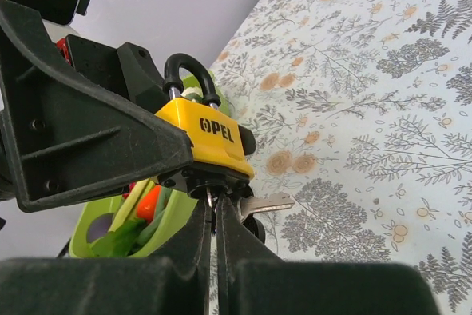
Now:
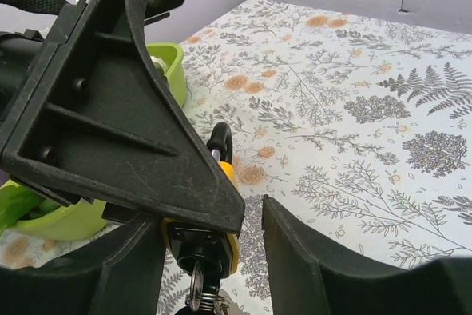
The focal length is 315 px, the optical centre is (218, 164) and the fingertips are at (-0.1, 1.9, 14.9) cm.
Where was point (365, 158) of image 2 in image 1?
[409, 112]
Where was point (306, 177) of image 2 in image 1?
[355, 149]
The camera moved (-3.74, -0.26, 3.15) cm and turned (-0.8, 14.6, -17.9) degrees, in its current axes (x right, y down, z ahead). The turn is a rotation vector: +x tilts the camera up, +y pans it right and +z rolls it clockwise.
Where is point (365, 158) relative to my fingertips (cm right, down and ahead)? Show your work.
Same point in image 1: (409, 112)
Lens distortion: small
Corrected for the turn = (409, 112) rotated by (0.8, -14.6, 17.9) degrees = (320, 157)
Shift in x = 320 - 365 = -45 px
Pixels from centre = 320 - 218 = 102 px
Depth = (focal length * move right - pixels from centre * move ahead) / shift = (315 * (-3.74) - 102 * 3.15) / (-45) = (-1178.1 - 321.3) / (-45) = -1499.4 / (-45) = 33.3 cm
Right of the camera ~ 15.7 cm
Down from the camera ~ -0.6 cm
From the fingertips = (right, down, depth) - fingertips = (15.7, -0.6, 33.3) - (-0.1, 1.9, 14.9) = (15.8, -2.5, 18.4) cm
Between the fingers? no
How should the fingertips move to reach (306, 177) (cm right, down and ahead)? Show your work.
Same point in image 1: (355, 149)
Lens distortion: small
Corrected for the turn = (355, 149) rotated by (0.8, -14.6, 17.9) degrees = (267, 174)
Shift in x = 267 - 306 = -39 px
Pixels from centre = 267 - 218 = 49 px
Depth = (focal length * move right - pixels from centre * move ahead) / shift = (315 * (-3.74) - 49 * 3.15) / (-39) = (-1178.1 - 154.35) / (-39) = -1332.45 / (-39) = 34.2 cm
Right of the camera = (x - centre x) * depth / focal length = (306 - 218) * 34.2 / 315 = 9.6 cm
Down from the camera = (y - centre y) * depth / focal length = (177 - 164) * 34.2 / 315 = 1.4 cm
From the fingertips = (right, down, depth) - fingertips = (9.6, 1.4, 34.2) - (-0.1, 1.9, 14.9) = (9.7, -0.5, 19.3) cm
Between the fingers? no
